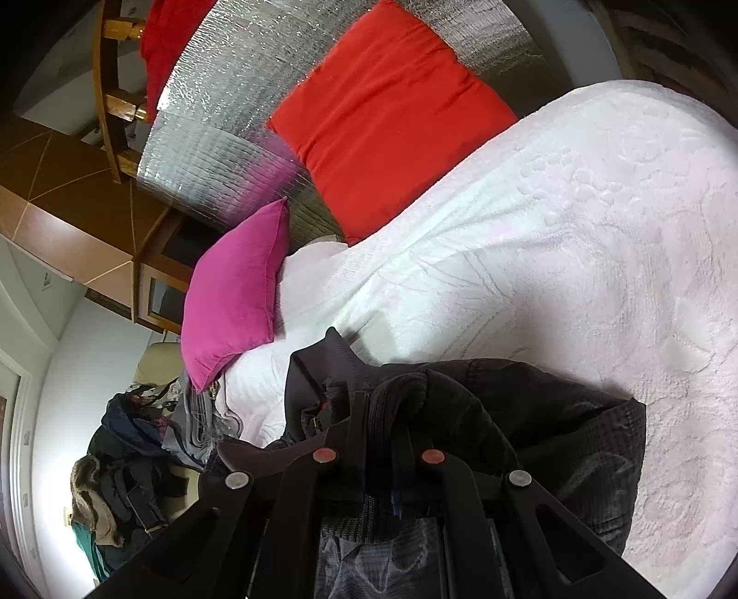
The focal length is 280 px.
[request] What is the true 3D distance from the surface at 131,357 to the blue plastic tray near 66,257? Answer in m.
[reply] I can't see the blue plastic tray here.
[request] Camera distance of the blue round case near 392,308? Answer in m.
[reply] I don't see the blue round case anywhere in the frame.
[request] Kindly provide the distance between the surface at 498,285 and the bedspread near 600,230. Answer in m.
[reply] 0.109 m.
